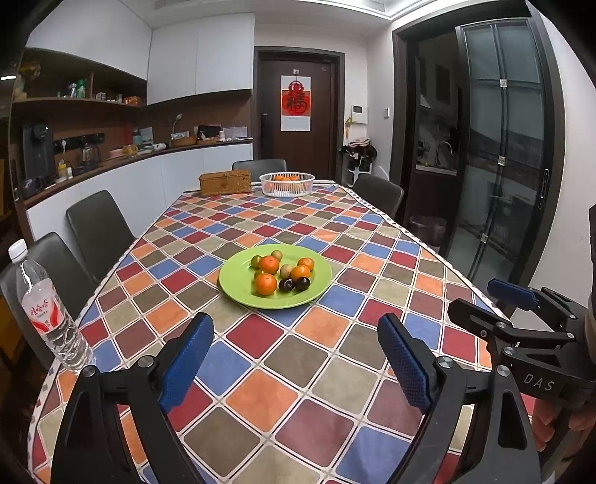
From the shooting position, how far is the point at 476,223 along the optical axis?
1159 mm

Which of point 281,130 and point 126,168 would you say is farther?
point 281,130

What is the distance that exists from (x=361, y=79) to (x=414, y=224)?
5.723ft

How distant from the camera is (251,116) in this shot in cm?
200.9

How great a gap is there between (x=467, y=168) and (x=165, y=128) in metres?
2.706

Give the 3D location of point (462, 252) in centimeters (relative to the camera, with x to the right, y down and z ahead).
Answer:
(118.2, -0.1, 131.5)

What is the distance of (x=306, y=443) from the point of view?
0.186m

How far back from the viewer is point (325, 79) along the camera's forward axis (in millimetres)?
2082

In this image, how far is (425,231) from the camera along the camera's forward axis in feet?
6.935

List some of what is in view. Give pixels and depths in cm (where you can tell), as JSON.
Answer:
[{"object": "wicker box", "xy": [224, 181], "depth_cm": 104.0}, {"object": "green plate", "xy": [238, 289], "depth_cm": 41.5}, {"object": "water bottle", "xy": [47, 311]}]

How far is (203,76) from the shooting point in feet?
4.851

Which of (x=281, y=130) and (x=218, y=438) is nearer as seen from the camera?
(x=218, y=438)

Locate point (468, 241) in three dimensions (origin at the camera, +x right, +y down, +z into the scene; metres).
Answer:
(1.183, -0.080, 1.250)

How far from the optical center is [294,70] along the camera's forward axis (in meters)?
1.979

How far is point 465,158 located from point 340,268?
1406 millimetres

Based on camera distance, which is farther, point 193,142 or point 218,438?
point 193,142

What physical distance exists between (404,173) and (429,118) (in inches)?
45.77

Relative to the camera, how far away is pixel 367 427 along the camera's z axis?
200 millimetres
